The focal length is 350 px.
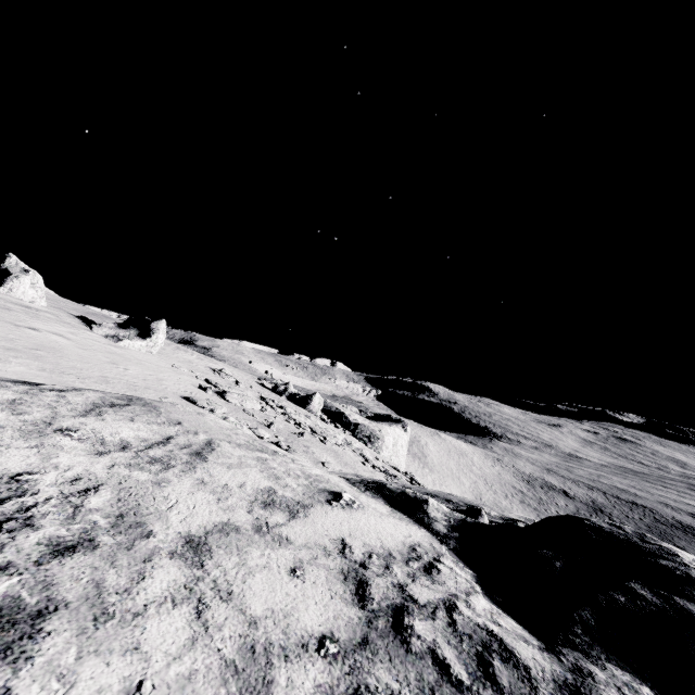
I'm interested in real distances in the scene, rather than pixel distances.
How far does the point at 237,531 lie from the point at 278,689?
2319mm

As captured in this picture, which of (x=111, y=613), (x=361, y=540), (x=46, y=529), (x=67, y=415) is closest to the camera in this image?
(x=111, y=613)

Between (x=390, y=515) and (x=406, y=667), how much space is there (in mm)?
4063

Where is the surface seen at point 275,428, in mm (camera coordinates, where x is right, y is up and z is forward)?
(-4004, -4485, 19266)

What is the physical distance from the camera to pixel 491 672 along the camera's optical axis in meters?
4.26

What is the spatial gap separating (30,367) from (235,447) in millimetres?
7469

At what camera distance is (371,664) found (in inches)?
157

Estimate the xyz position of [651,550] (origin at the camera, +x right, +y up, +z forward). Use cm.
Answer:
(654, -436, 748)

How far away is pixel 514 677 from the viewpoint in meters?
4.27

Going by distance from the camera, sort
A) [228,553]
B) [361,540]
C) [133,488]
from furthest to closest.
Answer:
1. [361,540]
2. [133,488]
3. [228,553]

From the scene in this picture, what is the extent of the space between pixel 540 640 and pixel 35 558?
21.9ft

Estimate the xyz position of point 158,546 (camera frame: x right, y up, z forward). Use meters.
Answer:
(-2.47, -2.60, 4.54)

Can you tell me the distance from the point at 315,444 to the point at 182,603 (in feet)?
59.6

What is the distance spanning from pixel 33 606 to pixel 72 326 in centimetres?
1995

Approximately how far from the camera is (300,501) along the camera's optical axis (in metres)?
7.06

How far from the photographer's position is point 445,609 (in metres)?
5.03

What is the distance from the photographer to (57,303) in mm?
24406

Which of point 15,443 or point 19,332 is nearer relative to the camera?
point 15,443

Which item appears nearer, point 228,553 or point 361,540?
point 228,553

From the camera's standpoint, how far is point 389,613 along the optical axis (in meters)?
4.73

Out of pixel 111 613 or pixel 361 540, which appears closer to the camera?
pixel 111 613

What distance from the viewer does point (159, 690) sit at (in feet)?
9.78

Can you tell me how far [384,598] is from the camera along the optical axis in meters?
4.95
